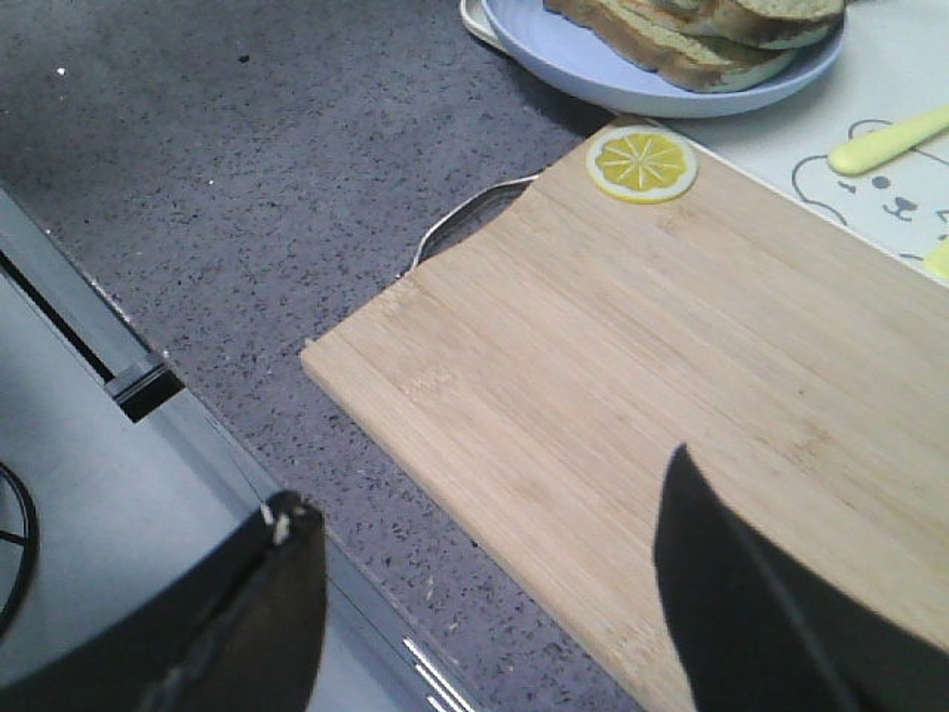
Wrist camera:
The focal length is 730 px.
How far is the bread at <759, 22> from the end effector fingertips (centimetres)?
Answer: 37.7 centimetres
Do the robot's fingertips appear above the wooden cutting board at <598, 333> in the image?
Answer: no
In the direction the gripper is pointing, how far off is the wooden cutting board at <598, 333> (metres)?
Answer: 0.216 metres
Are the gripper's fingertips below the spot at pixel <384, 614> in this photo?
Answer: no
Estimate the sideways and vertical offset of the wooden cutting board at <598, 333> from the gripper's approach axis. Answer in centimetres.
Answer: right by 5.4 centimetres / down by 4.4 centimetres
